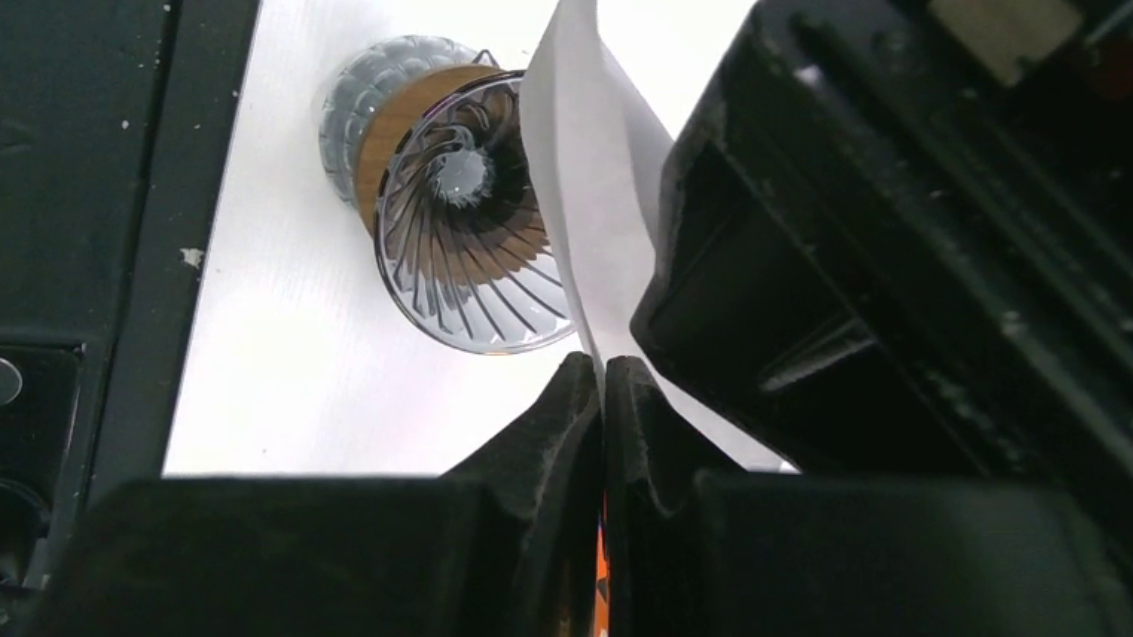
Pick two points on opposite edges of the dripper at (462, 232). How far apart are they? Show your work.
Physical size ≈ 9.8 cm
Endpoints: (436, 101), (486, 353)
Apparent size = √((486 − 436)² + (353 − 101)²) = 257 px
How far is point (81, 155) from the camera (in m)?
0.296
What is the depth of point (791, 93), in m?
0.046
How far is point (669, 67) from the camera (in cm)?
43.3
